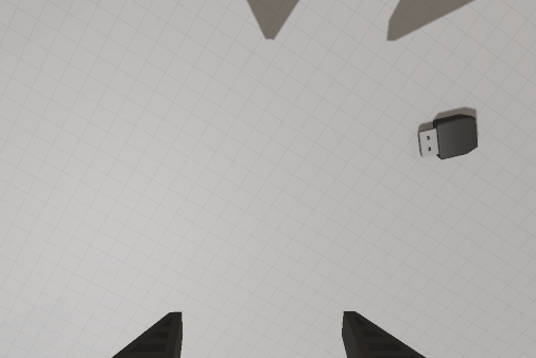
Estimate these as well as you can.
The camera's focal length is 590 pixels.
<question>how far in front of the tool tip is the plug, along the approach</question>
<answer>about 14.1 cm</answer>
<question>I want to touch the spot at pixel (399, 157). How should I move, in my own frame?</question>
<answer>right 8.2 cm; up 0.8 cm; forward 15.0 cm</answer>
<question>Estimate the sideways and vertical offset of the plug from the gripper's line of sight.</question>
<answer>right 10.4 cm; up 2.2 cm</answer>
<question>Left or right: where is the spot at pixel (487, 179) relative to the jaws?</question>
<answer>right</answer>
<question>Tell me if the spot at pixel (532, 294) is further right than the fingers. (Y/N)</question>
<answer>Y</answer>
